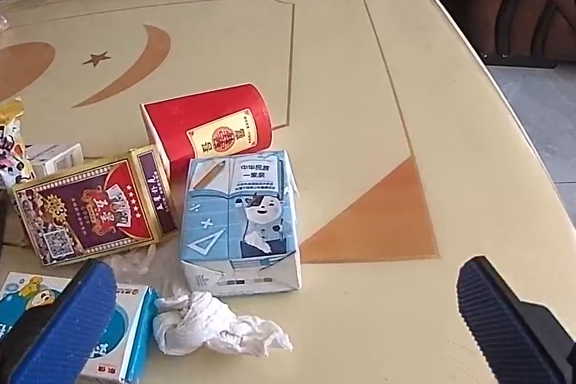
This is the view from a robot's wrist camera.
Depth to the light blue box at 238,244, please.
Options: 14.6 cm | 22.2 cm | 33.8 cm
22.2 cm
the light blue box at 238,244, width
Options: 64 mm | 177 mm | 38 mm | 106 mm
64 mm
